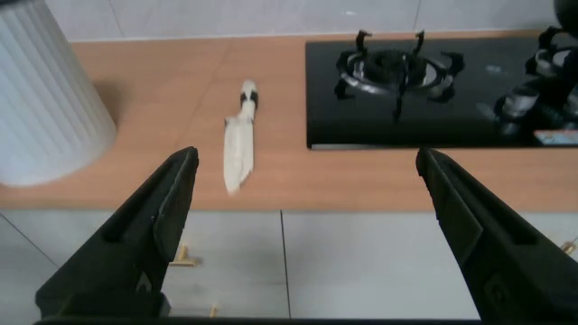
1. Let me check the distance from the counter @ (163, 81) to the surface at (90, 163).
24.4 centimetres
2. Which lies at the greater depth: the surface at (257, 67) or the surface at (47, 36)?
the surface at (257, 67)
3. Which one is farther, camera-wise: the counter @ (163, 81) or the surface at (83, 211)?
the counter @ (163, 81)
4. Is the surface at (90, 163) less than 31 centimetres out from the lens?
no
